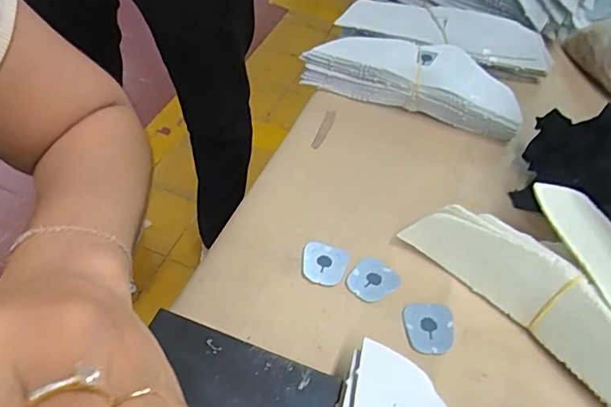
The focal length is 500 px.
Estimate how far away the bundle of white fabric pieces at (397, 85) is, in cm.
47.7
